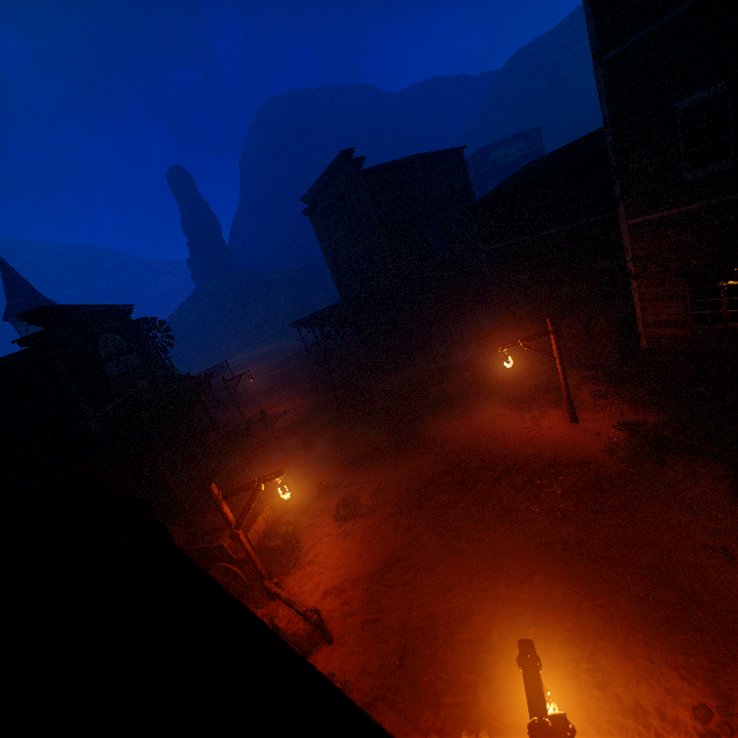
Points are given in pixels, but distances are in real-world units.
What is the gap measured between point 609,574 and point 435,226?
91.8 feet

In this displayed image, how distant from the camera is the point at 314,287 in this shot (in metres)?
67.2

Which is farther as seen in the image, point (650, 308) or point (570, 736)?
point (650, 308)

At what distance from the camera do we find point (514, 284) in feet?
59.6

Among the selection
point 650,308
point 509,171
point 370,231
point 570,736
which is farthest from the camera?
point 509,171

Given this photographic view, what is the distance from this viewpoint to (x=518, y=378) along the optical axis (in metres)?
15.3

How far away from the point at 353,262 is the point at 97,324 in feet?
55.0

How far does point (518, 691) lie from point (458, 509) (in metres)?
4.20

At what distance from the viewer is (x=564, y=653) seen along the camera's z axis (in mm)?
5801

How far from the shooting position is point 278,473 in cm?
821

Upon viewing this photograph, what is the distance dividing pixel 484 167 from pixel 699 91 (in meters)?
49.7

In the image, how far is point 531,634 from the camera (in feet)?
20.4

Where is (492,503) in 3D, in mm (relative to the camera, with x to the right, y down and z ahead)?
(3134, 3396, 9328)

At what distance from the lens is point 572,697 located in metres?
5.27

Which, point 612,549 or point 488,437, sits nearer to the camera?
point 612,549

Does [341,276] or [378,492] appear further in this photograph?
[341,276]

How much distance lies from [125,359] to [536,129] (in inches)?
2237

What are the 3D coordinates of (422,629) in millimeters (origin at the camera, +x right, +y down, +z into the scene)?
(1015, 4922, 6984)

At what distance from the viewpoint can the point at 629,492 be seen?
813cm

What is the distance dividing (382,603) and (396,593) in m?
0.35

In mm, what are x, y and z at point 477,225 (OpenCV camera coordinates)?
(5477, -7216, 18547)

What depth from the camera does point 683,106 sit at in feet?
27.1

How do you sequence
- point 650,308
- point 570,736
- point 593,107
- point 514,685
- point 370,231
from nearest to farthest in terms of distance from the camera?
1. point 570,736
2. point 514,685
3. point 650,308
4. point 370,231
5. point 593,107
